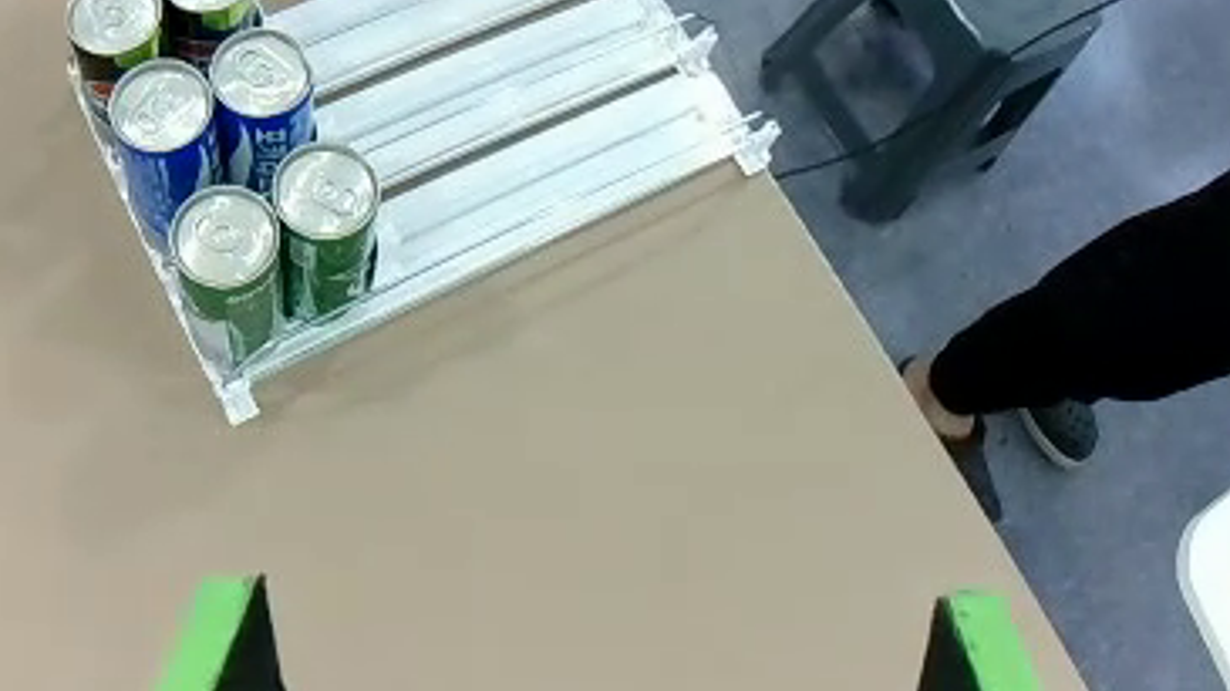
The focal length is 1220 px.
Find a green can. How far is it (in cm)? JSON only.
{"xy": [321, 187], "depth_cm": 56.9}
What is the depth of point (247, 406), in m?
0.651
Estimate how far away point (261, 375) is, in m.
0.669
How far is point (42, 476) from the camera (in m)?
0.624
